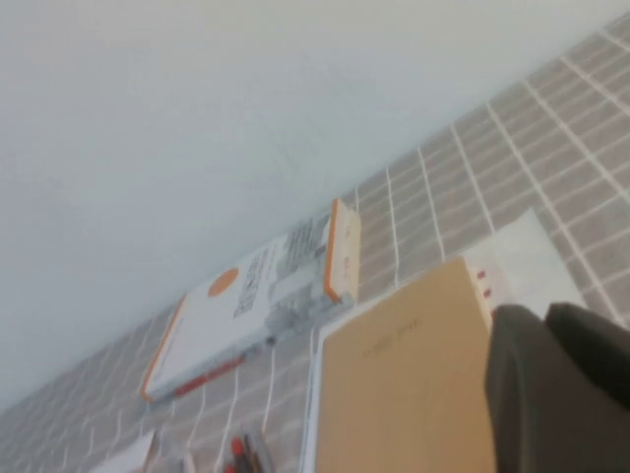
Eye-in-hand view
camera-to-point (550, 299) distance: 0.38 m
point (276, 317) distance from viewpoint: 0.59 m
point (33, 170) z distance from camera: 0.82 m
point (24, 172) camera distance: 0.82 m
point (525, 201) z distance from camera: 0.52 m
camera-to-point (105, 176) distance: 0.82 m
